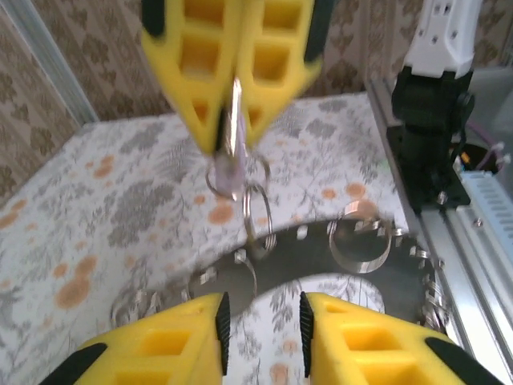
The lateral and vertical move bringing the gripper in line with the keys at (234, 120) is 0.9 centimeters to the left and 5.2 centimeters up.
The keys at (234, 120) has a depth from the camera of 8.7 centimeters.
